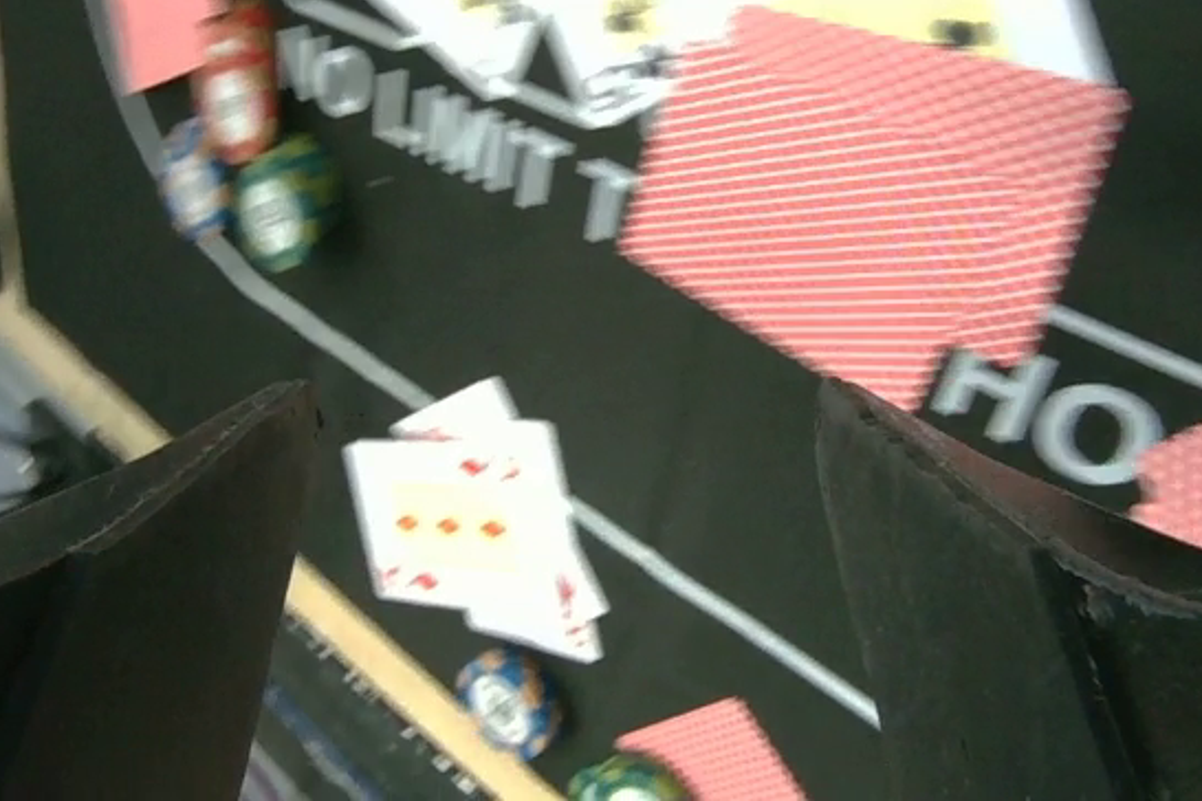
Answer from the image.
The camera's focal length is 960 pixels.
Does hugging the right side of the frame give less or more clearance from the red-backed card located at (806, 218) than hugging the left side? less
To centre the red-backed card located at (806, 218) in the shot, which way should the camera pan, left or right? right
